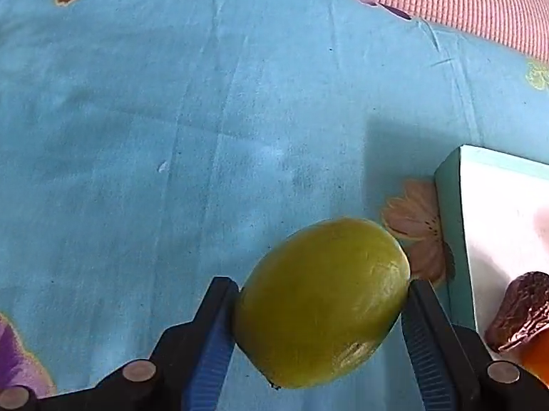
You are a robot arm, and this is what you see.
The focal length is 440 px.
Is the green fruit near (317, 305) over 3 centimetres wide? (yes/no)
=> Yes
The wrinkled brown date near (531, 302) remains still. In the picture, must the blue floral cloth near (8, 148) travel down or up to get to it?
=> down
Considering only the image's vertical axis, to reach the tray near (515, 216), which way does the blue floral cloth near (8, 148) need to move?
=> down
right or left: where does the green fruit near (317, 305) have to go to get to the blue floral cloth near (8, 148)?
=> left
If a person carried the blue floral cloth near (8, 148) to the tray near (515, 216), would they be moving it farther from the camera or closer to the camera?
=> farther
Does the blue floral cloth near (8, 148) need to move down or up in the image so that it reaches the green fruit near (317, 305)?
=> down
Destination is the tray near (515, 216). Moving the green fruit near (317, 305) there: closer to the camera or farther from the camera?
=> farther
